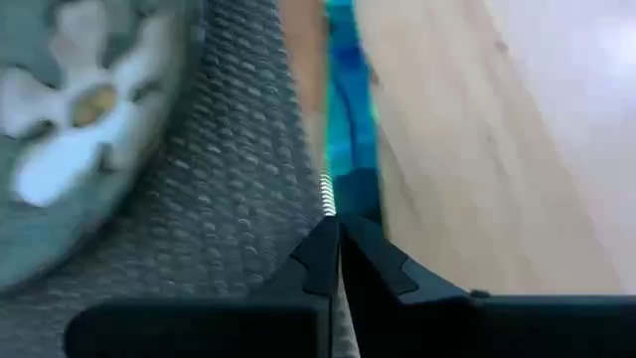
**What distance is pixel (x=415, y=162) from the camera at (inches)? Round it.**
approx. 4 in

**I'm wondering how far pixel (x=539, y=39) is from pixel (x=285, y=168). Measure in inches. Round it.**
approx. 4 in

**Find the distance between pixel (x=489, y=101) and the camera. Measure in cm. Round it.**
approx. 11 cm

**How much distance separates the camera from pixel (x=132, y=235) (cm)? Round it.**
approx. 12 cm

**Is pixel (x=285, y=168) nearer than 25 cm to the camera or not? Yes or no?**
yes

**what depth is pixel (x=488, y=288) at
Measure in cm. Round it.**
approx. 11 cm

